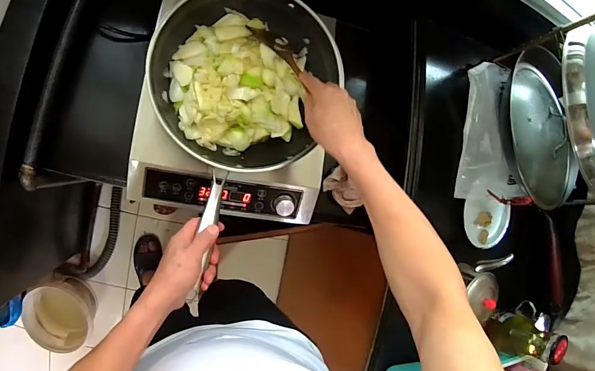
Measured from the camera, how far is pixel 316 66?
659 mm

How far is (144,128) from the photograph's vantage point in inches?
23.58

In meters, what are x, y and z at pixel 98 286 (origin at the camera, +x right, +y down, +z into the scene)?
(-0.749, 0.420, 1.256)

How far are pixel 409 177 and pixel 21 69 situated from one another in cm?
77.4

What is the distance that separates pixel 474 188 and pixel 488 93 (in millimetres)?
207

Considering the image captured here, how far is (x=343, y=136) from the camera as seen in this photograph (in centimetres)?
47.7

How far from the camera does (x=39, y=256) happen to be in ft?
3.298

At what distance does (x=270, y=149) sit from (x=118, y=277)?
3.193ft

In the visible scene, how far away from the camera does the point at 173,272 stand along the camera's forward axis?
1.475ft

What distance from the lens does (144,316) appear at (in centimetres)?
41.3

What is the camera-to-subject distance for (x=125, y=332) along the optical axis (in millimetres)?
392

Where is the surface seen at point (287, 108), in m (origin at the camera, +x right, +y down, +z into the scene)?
(-0.016, -0.135, 0.648)

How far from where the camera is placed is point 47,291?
106.7 cm

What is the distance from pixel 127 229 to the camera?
1.305 m

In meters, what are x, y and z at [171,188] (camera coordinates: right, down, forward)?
(-0.221, 0.009, 0.633)
